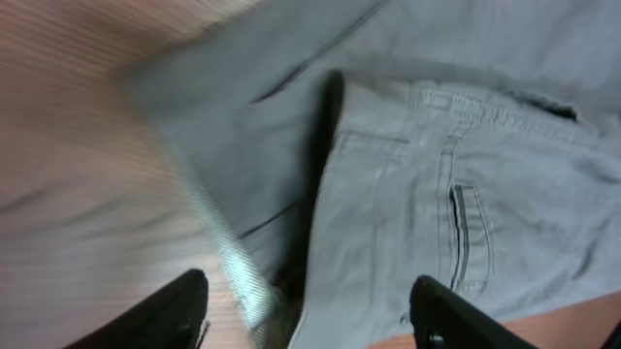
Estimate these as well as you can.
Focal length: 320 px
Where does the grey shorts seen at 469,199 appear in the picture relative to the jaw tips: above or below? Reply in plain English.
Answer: The grey shorts seen at 469,199 appears above the jaw tips in the picture.
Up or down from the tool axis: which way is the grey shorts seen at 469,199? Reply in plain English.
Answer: Shift down.
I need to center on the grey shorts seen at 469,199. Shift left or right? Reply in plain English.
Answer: My answer: right.
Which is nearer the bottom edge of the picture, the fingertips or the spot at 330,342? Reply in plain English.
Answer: The spot at 330,342 is nearer the bottom of the picture than the fingertips.
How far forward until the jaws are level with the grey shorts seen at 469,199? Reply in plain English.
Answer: Estimated 14.7 cm.
